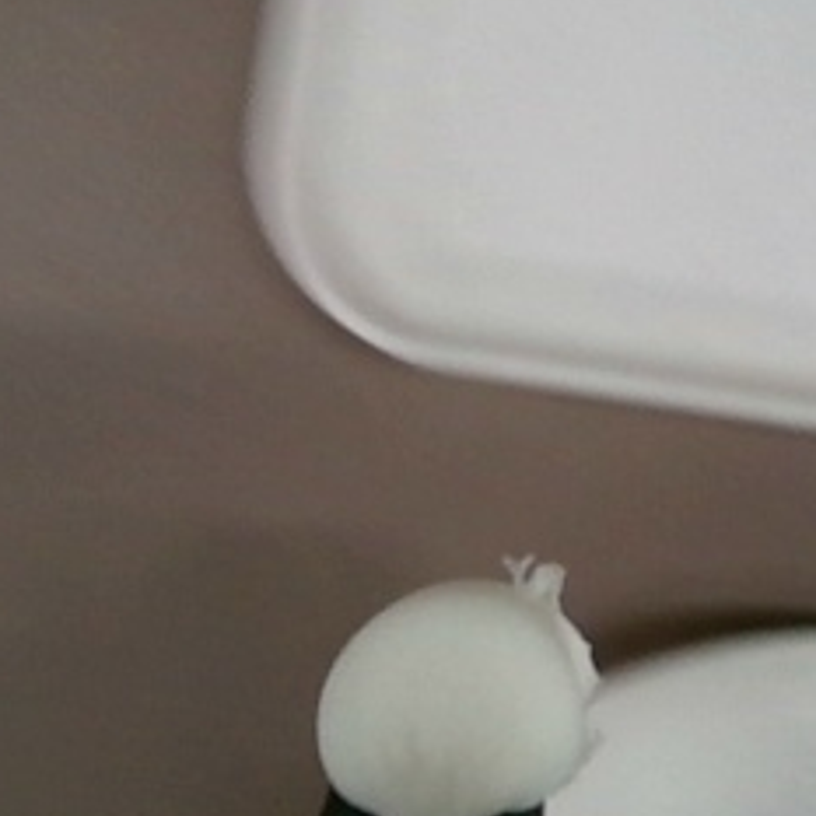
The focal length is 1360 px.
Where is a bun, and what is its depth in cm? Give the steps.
Location: (457, 705)
Opposite edges: (337, 790), (576, 631)
Apparent span = √((576 - 337)² + (790 - 631)²) = 287 px
True span ≈ 2.9 cm
Depth = focal length × true span / apparent span = 1360 × 2.9 / 287 = 13.7 cm
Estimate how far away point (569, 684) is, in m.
0.136
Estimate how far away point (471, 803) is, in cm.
13.3
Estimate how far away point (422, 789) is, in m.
0.133
